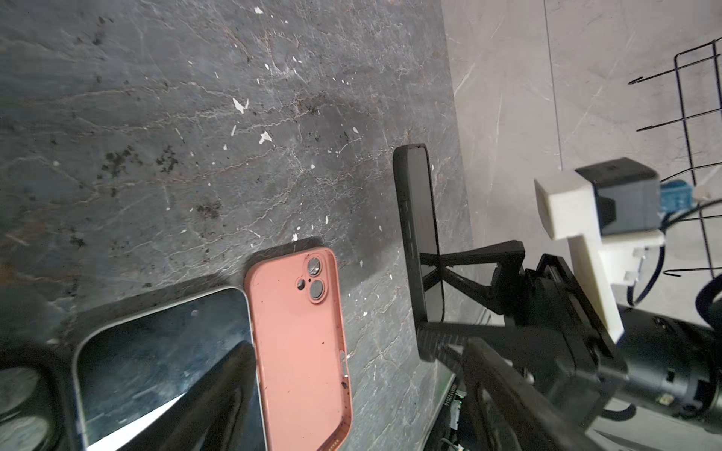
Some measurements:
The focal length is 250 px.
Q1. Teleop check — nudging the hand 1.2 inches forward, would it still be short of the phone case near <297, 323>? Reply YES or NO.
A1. YES

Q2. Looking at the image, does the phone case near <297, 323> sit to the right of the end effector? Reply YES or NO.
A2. NO

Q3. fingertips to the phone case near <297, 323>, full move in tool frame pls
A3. 1.8 inches to the left, 2.4 inches down, 2.8 inches forward

